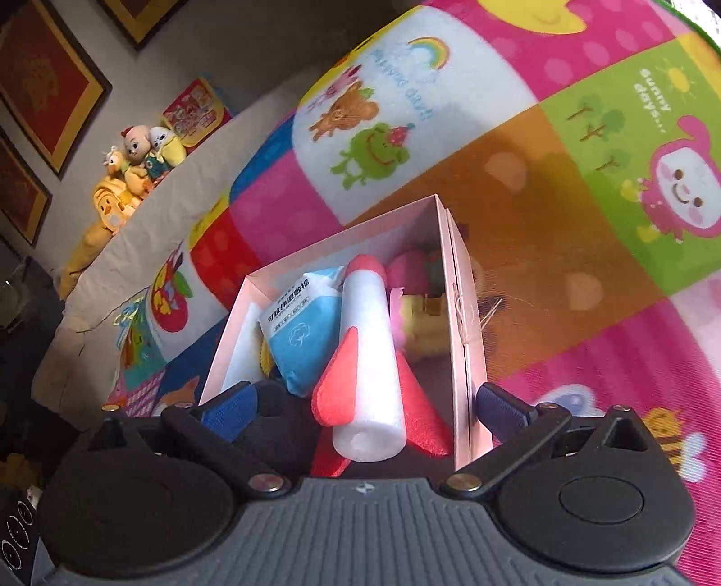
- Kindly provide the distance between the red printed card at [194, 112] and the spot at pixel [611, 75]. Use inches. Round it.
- It comes to 49 in.
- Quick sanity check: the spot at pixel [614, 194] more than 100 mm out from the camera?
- Yes.
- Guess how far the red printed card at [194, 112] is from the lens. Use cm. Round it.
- Around 95 cm.
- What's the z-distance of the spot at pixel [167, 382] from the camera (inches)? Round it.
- It's 17 in away.
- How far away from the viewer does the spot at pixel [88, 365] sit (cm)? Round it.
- The spot at pixel [88, 365] sits about 129 cm away.
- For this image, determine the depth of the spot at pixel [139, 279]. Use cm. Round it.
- About 129 cm from the camera.
